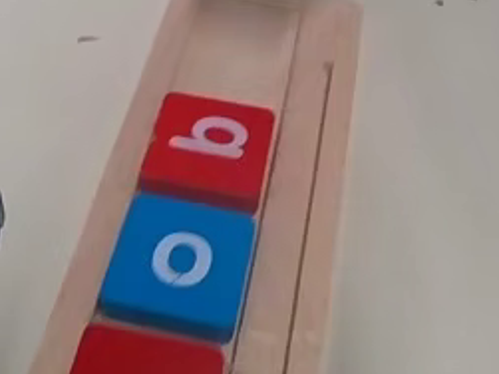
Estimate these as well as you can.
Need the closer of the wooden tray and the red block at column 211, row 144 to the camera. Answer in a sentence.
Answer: The red block is the nearer one.
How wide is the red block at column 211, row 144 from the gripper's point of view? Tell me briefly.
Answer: Best guess: 3.0 cm.
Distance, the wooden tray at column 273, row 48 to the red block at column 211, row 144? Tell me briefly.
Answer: Best guess: 5.1 cm.
